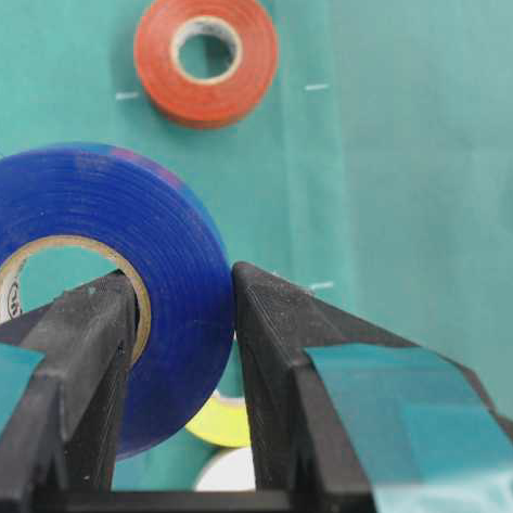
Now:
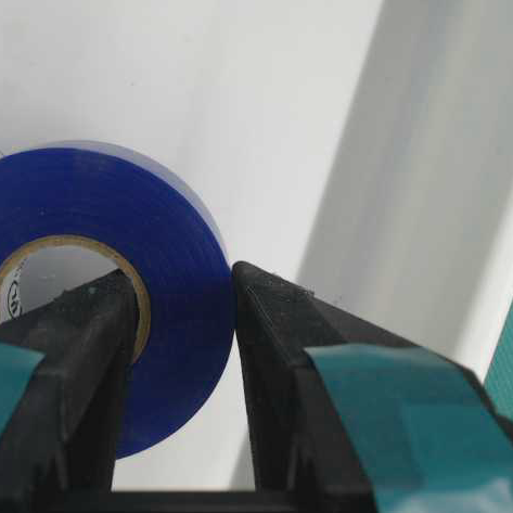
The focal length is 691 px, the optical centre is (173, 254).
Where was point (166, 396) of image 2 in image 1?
moved
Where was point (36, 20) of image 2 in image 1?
out of view
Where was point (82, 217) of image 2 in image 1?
moved
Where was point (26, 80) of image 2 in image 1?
out of view
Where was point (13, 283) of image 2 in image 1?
moved
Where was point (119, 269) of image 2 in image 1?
moved
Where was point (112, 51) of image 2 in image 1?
out of view
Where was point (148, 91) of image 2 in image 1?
out of view
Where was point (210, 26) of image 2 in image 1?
out of view
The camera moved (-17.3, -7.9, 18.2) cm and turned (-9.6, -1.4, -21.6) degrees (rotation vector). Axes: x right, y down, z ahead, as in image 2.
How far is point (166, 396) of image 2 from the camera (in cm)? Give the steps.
Same point in image 1: it moved, so can't triangulate
Depth ~ 13.5 cm
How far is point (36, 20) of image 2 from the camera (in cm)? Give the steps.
Same point in image 1: out of view, so can't triangulate
Depth ~ 18.4 cm
